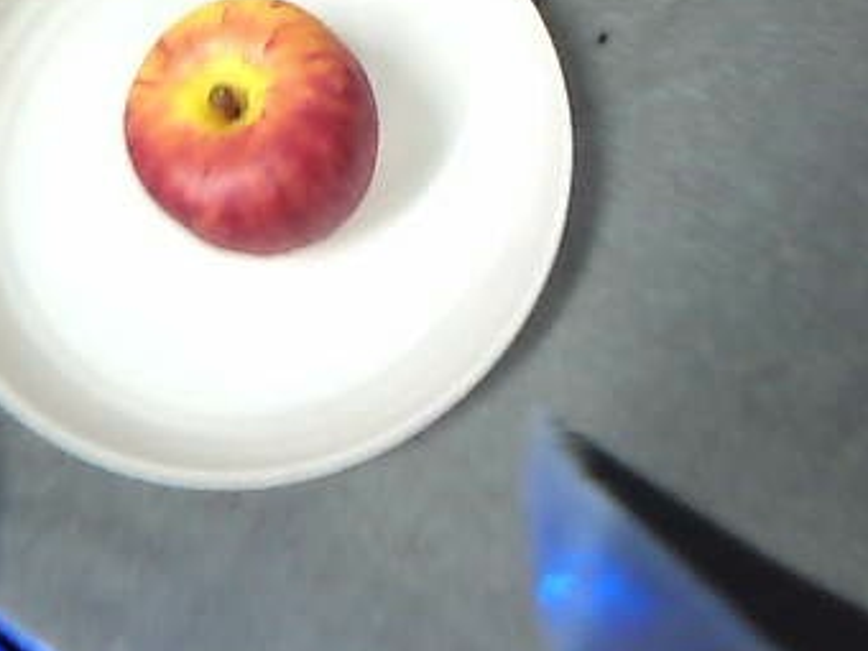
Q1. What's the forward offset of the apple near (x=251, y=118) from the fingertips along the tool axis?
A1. Approx. 0.179 m.

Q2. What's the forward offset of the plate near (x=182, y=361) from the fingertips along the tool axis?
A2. Approx. 0.195 m.

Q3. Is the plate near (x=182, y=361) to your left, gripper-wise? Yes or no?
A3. Yes.

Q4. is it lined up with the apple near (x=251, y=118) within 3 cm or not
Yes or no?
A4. Yes.

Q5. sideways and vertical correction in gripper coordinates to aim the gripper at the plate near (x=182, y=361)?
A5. 0.031 m left, then 0.093 m down.

